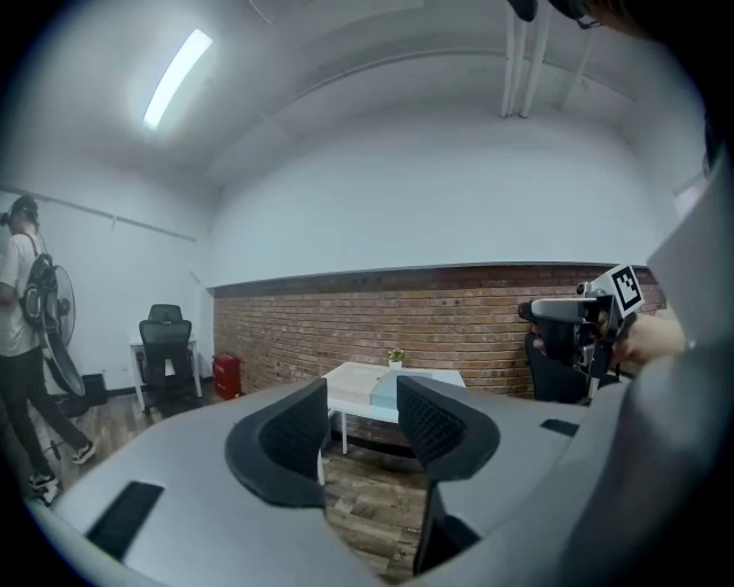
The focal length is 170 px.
the spot at (321, 335) distance from viewpoint	140.3 cm.
the spot at (295, 148) distance to camera	160.3 cm.
the spot at (379, 174) distance from lens	118.9 cm.
closer to viewer the spot at (440, 321) vs the spot at (239, 382)	The spot at (440, 321).
